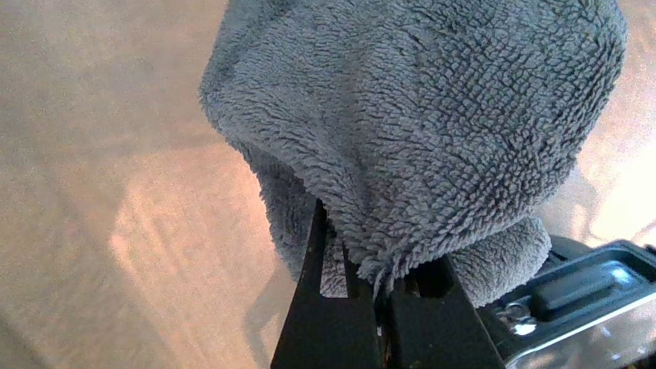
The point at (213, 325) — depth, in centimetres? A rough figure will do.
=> 59
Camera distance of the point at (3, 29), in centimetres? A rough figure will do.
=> 34
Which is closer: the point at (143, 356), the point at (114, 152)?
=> point at (114, 152)
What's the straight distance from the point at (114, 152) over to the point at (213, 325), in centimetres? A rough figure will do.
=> 29
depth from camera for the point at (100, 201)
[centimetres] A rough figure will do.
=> 44
